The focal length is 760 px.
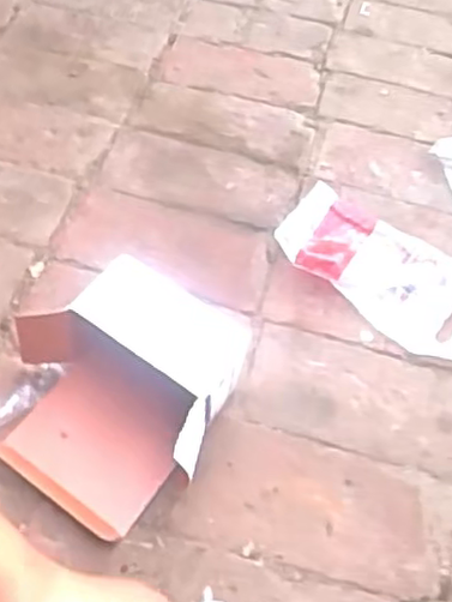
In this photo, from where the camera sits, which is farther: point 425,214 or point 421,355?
point 425,214

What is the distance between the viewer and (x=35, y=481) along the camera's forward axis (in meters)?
0.67

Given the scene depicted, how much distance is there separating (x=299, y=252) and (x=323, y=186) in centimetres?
10.9

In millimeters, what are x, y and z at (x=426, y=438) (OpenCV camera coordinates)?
(184, 124, 732)

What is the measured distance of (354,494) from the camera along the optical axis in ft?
2.28

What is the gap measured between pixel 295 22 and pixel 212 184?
0.38 meters

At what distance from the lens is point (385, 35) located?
3.641ft

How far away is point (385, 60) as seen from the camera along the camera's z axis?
41.95 inches

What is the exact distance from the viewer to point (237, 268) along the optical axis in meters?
0.82

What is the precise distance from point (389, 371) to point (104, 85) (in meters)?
0.54

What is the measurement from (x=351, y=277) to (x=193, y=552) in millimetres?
320

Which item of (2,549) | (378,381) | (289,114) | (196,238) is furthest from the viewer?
(289,114)

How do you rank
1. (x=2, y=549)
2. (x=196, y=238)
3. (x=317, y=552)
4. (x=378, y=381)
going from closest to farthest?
1. (x=2, y=549)
2. (x=317, y=552)
3. (x=378, y=381)
4. (x=196, y=238)

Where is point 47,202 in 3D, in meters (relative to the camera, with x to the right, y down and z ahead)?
(-0.206, -0.114, 0.863)

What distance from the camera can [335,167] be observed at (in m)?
0.93

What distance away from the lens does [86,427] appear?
70.6cm

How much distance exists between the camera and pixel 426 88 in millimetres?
1030

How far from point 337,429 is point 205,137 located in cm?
41.2

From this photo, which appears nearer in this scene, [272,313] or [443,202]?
[272,313]

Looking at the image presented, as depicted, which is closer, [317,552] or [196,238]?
[317,552]

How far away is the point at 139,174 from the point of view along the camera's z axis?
0.90 m

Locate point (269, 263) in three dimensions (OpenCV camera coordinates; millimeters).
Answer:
(47, -42, 829)

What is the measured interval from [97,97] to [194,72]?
143mm
